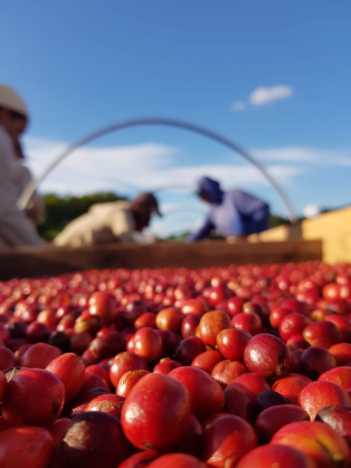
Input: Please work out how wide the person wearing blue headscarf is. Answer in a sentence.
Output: Measured across, the person wearing blue headscarf comes to 1.4 feet.
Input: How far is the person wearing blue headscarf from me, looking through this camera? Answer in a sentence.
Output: The camera depth at the person wearing blue headscarf is 15.6 feet.
